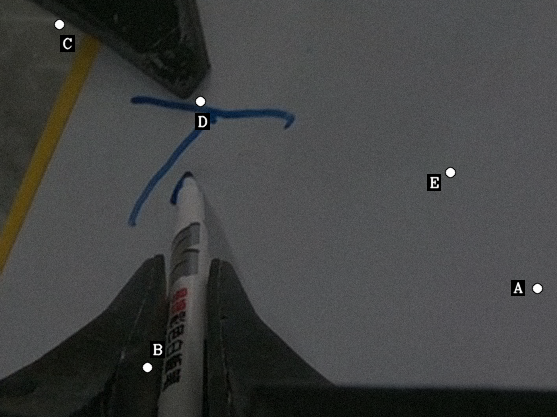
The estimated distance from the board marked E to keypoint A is 4.6 centimeters.
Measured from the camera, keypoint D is 19.1 centimeters away.
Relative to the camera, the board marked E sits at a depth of 18.6 centimeters.
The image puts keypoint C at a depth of 35.6 centimeters.
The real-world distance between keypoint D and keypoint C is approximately 21.0 centimeters.
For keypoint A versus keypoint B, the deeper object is keypoint A.
